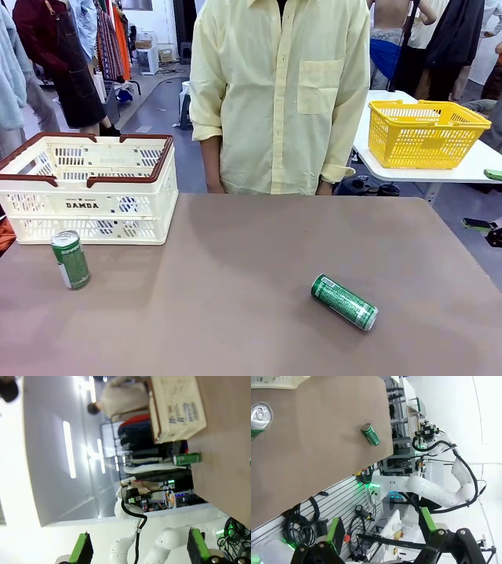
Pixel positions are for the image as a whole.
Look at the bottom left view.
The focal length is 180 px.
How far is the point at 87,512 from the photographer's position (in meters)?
3.24

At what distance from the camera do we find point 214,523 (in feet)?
2.85

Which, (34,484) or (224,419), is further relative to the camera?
(34,484)

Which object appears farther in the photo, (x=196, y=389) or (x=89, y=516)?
(x=89, y=516)

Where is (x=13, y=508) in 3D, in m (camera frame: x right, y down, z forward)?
(-1.371, 0.449, 1.872)

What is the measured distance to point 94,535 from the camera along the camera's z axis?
167.1 cm

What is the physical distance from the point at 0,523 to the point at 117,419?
6.901 ft

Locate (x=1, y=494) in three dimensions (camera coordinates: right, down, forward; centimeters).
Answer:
(-157.7, 29.2, 191.0)

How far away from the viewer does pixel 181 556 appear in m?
1.45

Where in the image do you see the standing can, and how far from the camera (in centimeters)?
(186, 459), 85.5 centimeters

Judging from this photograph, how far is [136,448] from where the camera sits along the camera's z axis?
2.00 meters

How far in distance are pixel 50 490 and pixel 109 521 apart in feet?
3.28

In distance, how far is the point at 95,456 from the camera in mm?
4468

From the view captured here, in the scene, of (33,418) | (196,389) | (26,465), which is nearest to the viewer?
(196,389)

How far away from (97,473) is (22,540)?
2697 millimetres

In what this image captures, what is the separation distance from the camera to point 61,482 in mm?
2609

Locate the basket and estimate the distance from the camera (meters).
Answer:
(175, 407), 0.715 meters

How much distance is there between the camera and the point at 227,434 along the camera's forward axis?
52.4 cm

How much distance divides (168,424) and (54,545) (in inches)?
67.85
